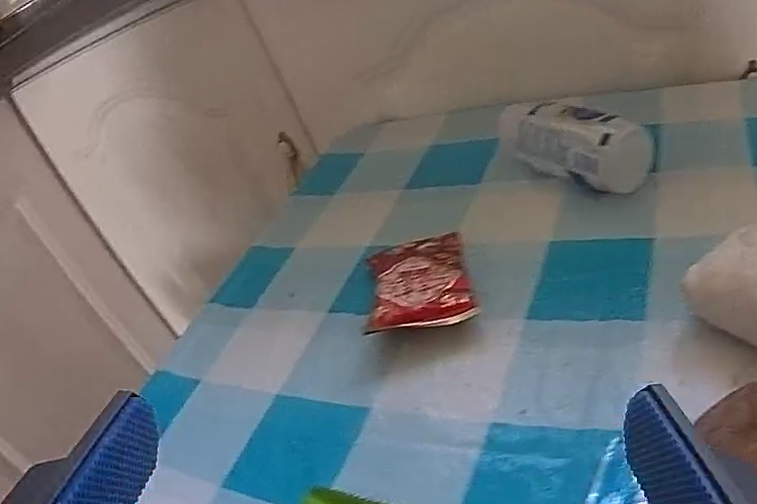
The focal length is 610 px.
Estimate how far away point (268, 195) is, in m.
0.621
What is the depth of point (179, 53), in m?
0.534
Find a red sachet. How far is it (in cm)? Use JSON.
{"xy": [422, 281], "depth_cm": 29.8}
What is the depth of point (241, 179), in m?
0.620
